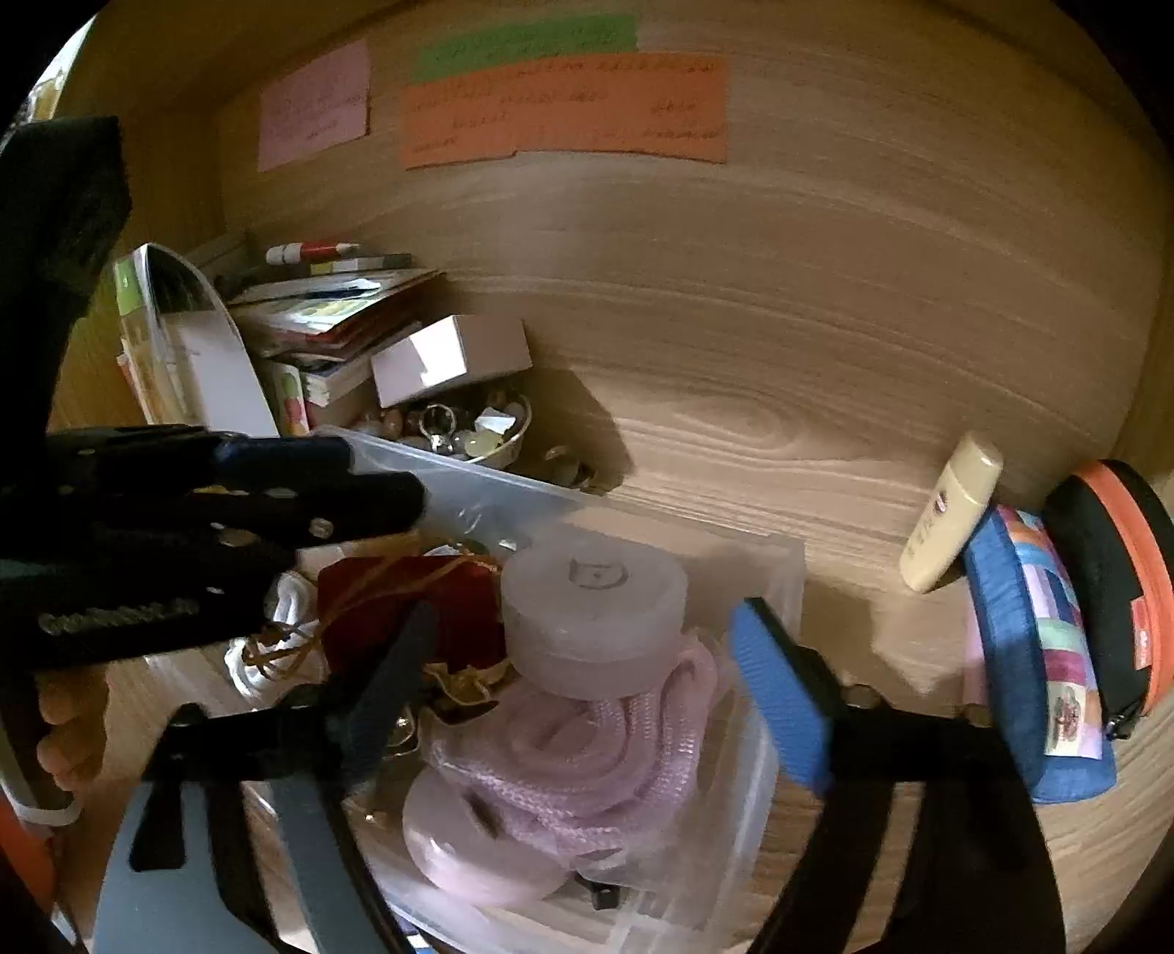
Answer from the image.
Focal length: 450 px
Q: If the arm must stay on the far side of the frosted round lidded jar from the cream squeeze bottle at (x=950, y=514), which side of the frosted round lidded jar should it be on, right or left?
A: left
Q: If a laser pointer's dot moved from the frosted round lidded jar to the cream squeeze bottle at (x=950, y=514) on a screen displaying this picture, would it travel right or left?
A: right
